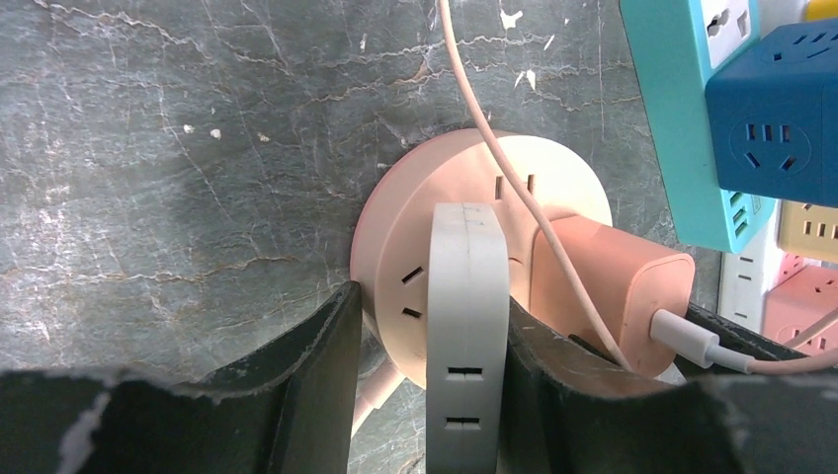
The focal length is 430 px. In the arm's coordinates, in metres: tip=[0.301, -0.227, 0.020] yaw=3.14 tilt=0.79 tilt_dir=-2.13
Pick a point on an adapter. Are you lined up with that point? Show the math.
Adapter: at (688, 35)
Where the gripper would land, going straight down: (394, 274)
Gap right in the image ≈ 0.127 m
Gap up in the image ≈ 0.094 m
Image right, in the arm's axes = (cos(yaw), sin(yaw)) = (cos(3.14), sin(3.14)) = (-1.000, 0.002)
Image up, in the arm's axes = (-sin(yaw), cos(yaw)) = (-0.002, -1.000)
Move = gap right × image right + gap up × image up = 0.127 × (-1.000, 0.002) + 0.094 × (-0.002, -1.000) = (-0.127, -0.094) m
New position = tip + move = (0.301, -0.227) + (-0.127, -0.094) = (0.174, -0.321) m
Distance to move = √((-0.127)² + (-0.094)²) = 0.158 m
Lined up (within 0.02 m)? 0.158 ≥ 0.02, so no
